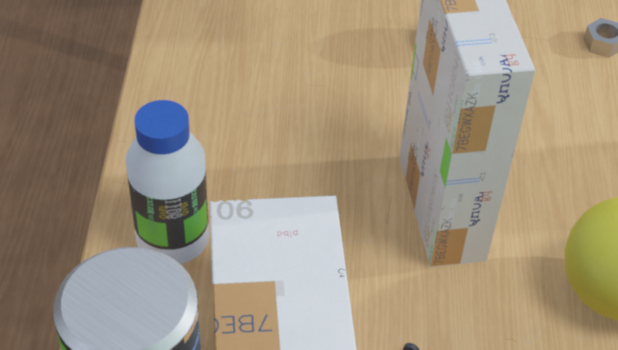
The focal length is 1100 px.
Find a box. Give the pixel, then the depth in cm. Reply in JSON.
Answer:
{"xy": [463, 123], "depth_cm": 58.3}

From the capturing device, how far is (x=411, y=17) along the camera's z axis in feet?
2.737

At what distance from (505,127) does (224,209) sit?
0.161 meters

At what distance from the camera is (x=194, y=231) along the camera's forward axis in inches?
25.95

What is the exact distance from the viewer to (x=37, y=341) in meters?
1.524

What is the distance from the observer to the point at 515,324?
652 millimetres

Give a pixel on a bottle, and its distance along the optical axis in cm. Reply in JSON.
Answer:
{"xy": [167, 182], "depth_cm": 61.8}

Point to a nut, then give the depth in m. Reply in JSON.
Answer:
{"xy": [602, 37], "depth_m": 0.805}

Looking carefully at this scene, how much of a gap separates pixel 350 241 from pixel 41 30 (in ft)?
4.552

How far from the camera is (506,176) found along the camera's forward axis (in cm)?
62.3

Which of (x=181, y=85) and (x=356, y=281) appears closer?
(x=356, y=281)

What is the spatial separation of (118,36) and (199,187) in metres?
1.360

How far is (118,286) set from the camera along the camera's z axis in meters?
0.512

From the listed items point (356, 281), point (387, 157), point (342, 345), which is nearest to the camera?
point (342, 345)

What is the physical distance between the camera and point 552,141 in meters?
0.752

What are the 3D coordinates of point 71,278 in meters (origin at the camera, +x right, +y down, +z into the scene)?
(-0.111, 0.048, 0.514)

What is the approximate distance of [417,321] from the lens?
0.652 m

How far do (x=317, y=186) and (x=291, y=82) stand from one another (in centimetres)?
9.9

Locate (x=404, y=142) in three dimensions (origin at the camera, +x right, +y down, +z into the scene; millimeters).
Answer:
(62, -21, 718)

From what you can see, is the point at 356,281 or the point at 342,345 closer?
the point at 342,345
